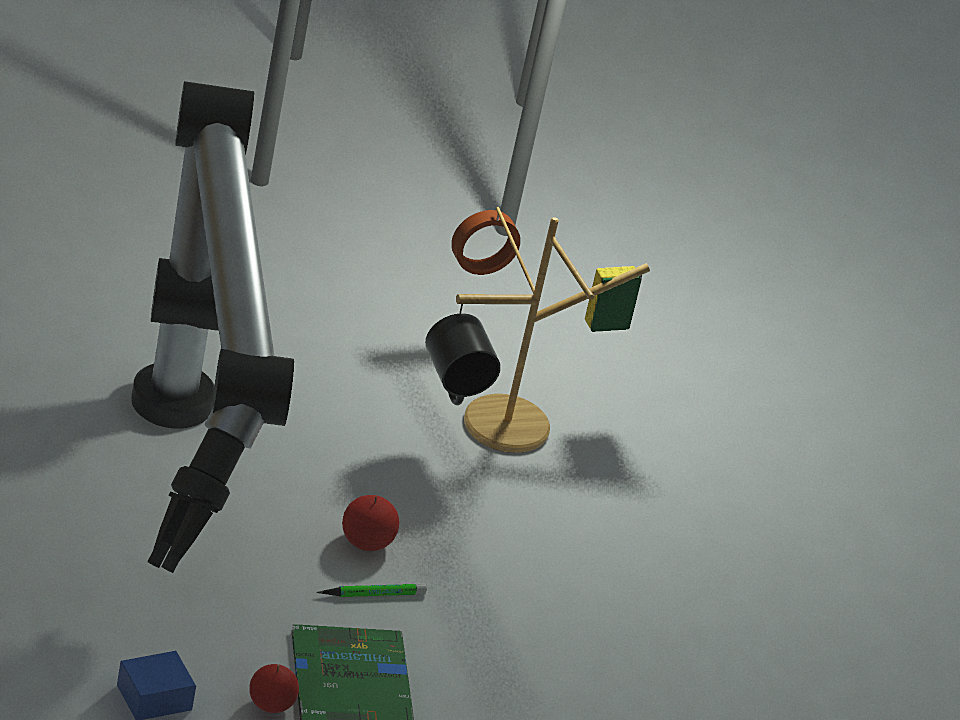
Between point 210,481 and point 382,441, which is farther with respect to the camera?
point 382,441

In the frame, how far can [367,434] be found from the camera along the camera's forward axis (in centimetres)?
456.2

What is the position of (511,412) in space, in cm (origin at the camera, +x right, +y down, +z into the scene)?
(4.4, 7.3, 461.2)

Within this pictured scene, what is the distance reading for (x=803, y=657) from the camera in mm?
4347

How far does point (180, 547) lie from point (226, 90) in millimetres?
630

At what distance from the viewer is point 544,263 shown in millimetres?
4462

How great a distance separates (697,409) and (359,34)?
1035mm

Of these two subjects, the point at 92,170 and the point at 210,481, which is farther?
the point at 92,170

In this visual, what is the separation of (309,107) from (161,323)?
858 millimetres

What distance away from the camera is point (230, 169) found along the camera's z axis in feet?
14.074

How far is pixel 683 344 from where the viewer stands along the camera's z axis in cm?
487.3

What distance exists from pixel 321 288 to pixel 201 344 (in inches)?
15.98

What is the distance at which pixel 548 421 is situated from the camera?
463.9 cm

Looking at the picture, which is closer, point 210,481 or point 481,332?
point 210,481

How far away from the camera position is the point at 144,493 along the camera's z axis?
4.373 meters

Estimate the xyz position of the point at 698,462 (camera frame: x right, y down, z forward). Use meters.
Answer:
(0.307, 0.144, 4.647)

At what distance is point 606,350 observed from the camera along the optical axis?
4.825 m
